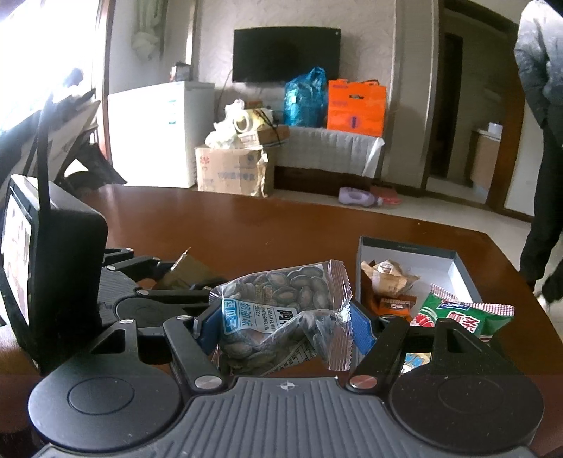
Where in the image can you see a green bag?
(457, 315)

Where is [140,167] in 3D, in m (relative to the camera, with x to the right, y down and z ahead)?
(-1.285, -0.643, 1.976)

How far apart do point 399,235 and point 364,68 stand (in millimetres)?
2036

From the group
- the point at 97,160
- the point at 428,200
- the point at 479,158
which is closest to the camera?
the point at 97,160

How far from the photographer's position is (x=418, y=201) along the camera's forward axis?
6.906 feet

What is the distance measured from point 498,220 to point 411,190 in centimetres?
100.7

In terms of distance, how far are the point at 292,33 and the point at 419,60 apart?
1130 mm

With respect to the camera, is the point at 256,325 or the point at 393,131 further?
the point at 393,131

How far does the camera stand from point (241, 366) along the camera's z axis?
112mm

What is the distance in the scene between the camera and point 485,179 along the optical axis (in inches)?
97.71

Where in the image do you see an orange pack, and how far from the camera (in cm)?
[396, 305], 28.3 cm

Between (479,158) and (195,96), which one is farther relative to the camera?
(479,158)

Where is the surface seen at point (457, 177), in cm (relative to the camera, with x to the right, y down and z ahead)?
(249.3, -93.0, 314.8)

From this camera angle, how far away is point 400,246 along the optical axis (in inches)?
15.73

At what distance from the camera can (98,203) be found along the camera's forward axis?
59.8 cm

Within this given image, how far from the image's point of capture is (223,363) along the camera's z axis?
4.39 inches

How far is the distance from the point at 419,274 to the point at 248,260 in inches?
11.00

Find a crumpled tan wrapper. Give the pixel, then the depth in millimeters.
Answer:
(387, 278), 277 millimeters

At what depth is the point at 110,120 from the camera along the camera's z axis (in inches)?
70.36

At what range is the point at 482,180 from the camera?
2.53m
